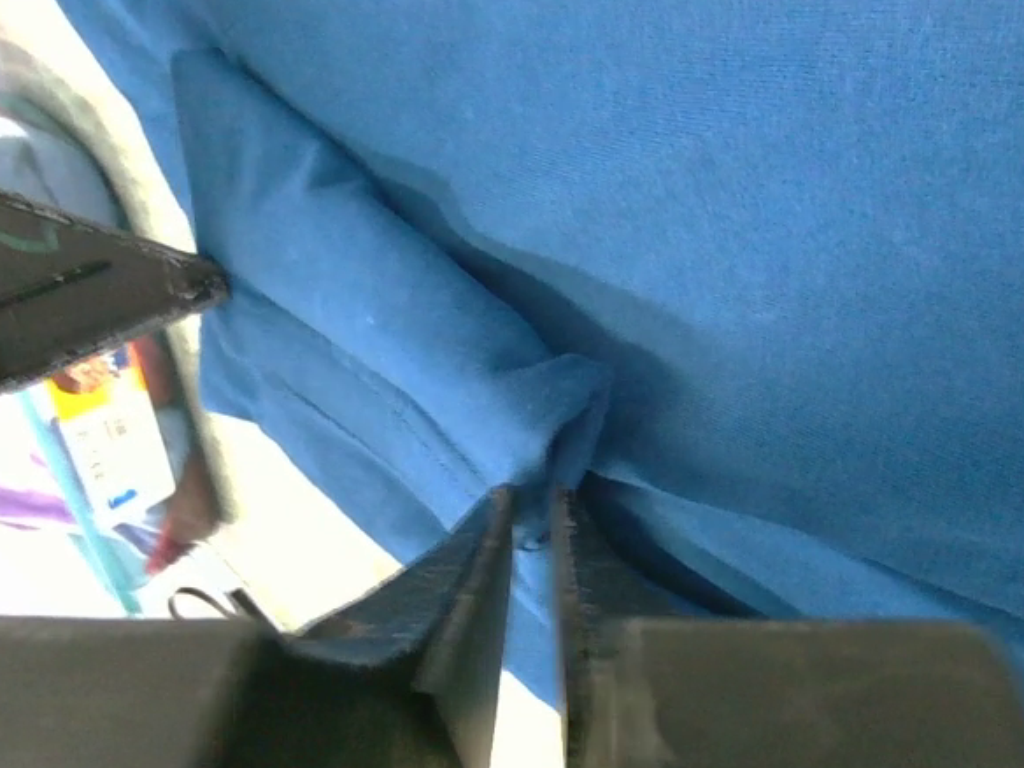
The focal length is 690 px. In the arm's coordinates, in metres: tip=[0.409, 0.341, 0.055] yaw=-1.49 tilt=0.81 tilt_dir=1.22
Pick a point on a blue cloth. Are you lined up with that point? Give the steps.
Blue cloth: at (784, 234)
Where the gripper would land if lowered straight down: (605, 453)
Offset right in the image ≈ 0.033 m
Offset up in the image ≈ 0.060 m
Image right, in the arm's axes = (cos(yaw), sin(yaw)) = (cos(-1.49), sin(-1.49)) = (0.081, -0.997)
Image up, in the arm's axes = (-sin(yaw), cos(yaw)) = (0.997, 0.081)
Move = offset right × image right + offset up × image up = 0.033 × (0.081, -0.997) + 0.060 × (0.997, 0.081) = (0.062, -0.028) m
New position = tip + move = (0.409, 0.341) + (0.062, -0.028) = (0.471, 0.313) m
Length of the move = √(0.062² + (-0.028)²) = 0.068 m
Lined up (within 0.02 m)? 0.068 ≥ 0.02, so no
